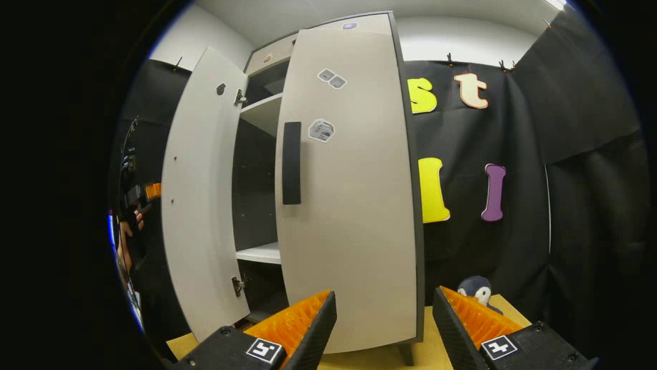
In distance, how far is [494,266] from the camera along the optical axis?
0.83 m

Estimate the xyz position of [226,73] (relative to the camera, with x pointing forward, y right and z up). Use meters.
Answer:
(0.650, -0.383, 0.444)

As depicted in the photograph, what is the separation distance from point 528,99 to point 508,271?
1166mm

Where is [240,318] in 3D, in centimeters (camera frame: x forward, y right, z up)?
(57.5, -31.7, -46.3)

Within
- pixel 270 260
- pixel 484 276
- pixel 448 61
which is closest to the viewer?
pixel 270 260

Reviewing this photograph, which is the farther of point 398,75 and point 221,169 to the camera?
point 221,169

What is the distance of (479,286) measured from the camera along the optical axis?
0.43 metres

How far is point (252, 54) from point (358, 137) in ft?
2.45

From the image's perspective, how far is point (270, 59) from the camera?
0.68 m

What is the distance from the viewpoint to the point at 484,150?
913 millimetres

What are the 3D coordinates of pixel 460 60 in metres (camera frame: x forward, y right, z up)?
(1.102, 0.793, 0.977)

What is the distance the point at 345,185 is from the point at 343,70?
0.929ft

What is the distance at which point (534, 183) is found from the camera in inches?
32.50

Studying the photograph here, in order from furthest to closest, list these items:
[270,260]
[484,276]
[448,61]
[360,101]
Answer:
[448,61] > [484,276] > [270,260] > [360,101]

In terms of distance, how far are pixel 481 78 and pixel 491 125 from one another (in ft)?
1.31

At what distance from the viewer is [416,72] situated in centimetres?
108.5

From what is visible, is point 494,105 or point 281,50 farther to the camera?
point 494,105

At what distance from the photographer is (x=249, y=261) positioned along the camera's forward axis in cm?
70.5

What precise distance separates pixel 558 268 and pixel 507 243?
404 mm

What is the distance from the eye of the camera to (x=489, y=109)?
95.2 centimetres

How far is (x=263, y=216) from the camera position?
0.85m

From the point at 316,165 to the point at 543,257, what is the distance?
4.270 ft

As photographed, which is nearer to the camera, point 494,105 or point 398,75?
point 398,75
